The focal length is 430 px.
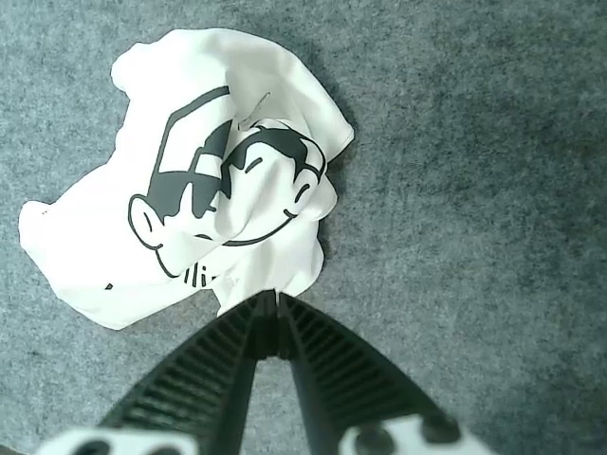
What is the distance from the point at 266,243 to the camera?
244 millimetres

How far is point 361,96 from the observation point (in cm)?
24.7

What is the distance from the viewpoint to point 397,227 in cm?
25.2

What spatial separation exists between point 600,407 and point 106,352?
308mm

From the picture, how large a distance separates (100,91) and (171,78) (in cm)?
11.9

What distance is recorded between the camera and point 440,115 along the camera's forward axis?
0.241m

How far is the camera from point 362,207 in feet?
0.833

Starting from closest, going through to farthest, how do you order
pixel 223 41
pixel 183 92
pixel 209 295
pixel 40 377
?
pixel 183 92 < pixel 223 41 < pixel 209 295 < pixel 40 377

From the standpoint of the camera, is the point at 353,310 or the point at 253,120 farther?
the point at 353,310

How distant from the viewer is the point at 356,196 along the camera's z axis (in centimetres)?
25.4

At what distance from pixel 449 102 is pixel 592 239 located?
0.355 ft

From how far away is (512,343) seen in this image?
0.807ft

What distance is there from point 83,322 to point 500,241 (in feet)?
0.896

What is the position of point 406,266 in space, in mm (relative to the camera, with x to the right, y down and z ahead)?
(62, 23, 253)

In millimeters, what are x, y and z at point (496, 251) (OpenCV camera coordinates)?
(110, 13, 243)

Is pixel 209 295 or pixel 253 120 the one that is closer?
pixel 253 120

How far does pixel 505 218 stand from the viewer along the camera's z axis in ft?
0.791

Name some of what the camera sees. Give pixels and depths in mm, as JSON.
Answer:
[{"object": "white shirt", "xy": [218, 179], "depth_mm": 179}]
